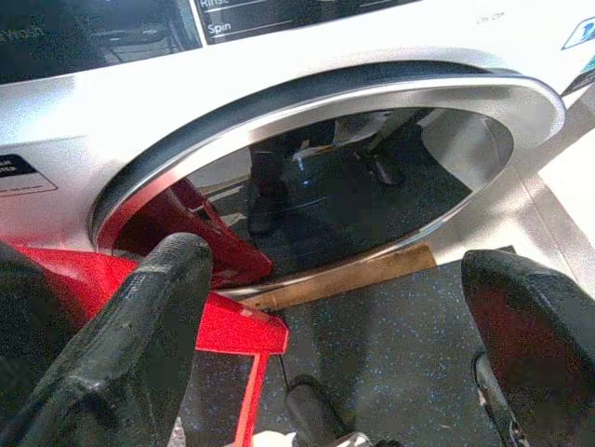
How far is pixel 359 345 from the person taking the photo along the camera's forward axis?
0.65 meters

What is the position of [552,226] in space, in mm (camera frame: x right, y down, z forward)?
(418, 10, 617)

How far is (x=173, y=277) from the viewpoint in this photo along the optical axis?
0.07 metres

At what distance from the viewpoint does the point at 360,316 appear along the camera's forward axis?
2.192 ft

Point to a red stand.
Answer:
(223,326)

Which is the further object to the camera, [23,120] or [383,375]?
[383,375]

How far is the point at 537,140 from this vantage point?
0.34 meters

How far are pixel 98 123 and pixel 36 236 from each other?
0.14m

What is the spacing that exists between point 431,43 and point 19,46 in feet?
0.66

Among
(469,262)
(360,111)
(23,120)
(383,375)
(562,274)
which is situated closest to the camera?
(562,274)

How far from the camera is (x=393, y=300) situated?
67.5 centimetres

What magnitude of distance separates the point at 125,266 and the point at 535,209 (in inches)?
25.59

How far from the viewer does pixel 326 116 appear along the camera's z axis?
0.22 m

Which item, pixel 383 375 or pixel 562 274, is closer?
pixel 562 274

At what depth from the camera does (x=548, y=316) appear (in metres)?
0.07

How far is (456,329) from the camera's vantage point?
2.137ft

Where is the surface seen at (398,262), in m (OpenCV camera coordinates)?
(0.190, 0.080, 0.727)

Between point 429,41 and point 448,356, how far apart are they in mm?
569
